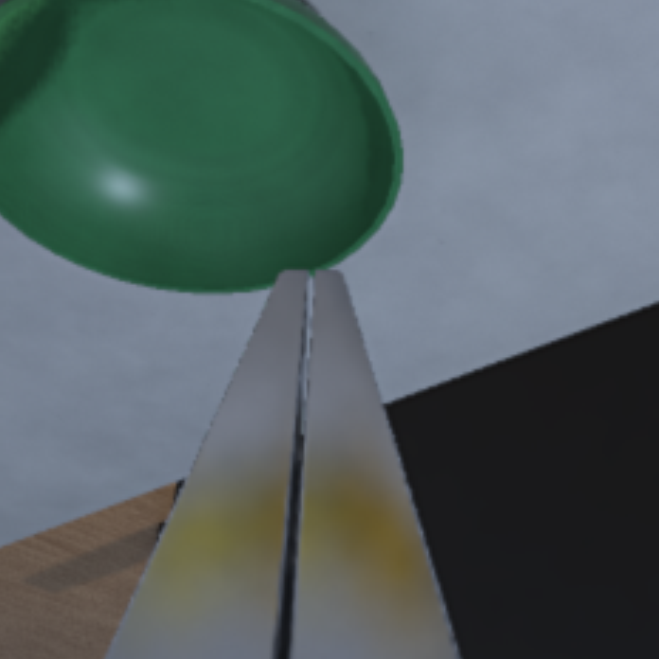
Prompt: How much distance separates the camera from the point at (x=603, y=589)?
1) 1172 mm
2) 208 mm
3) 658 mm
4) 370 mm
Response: 3) 658 mm

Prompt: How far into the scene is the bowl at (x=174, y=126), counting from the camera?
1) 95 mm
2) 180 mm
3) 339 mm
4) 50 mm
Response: 3) 339 mm

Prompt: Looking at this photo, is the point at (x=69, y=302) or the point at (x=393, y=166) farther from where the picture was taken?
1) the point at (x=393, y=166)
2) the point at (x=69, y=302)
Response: 2) the point at (x=69, y=302)

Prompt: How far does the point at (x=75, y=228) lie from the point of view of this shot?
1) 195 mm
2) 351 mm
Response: 2) 351 mm

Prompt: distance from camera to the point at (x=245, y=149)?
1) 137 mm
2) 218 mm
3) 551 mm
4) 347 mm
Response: 4) 347 mm

